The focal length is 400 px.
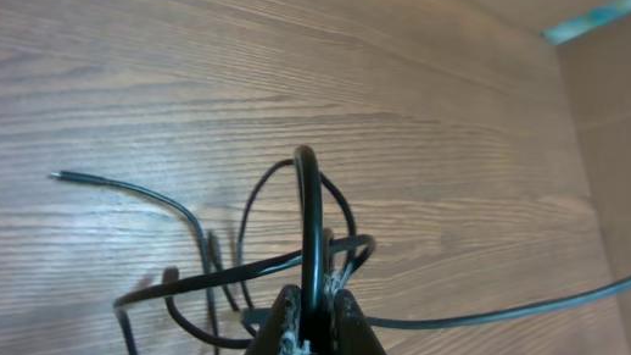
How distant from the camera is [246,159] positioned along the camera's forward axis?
1.309ft

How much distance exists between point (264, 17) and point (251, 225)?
0.778 ft

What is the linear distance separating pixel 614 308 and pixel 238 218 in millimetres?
830

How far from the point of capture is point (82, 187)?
313mm

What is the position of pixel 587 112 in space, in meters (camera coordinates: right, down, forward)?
(0.611, -0.145, 0.863)

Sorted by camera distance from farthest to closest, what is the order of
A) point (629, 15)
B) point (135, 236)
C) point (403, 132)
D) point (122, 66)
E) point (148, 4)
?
1. point (629, 15)
2. point (403, 132)
3. point (148, 4)
4. point (122, 66)
5. point (135, 236)

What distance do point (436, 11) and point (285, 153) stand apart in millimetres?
417

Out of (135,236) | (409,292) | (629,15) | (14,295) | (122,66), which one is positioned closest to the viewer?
(14,295)

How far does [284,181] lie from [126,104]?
16.5 cm

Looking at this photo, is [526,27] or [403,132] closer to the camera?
[403,132]

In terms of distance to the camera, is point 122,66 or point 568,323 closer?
point 122,66

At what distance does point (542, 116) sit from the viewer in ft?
2.617

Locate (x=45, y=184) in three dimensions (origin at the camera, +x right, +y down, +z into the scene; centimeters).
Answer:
(-20.2, 0.5, 30.0)

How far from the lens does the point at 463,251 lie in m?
0.559

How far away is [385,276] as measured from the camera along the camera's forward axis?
0.468m

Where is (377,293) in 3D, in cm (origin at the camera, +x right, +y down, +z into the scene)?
(7.1, 13.3, 45.6)

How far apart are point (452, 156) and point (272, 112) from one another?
11.98 inches

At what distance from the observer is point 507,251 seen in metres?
0.622

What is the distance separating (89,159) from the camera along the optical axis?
0.320 m

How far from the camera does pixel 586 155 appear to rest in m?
0.862

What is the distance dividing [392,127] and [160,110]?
0.981ft

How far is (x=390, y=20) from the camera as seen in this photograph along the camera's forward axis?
0.580m

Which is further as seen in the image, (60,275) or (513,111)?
(513,111)
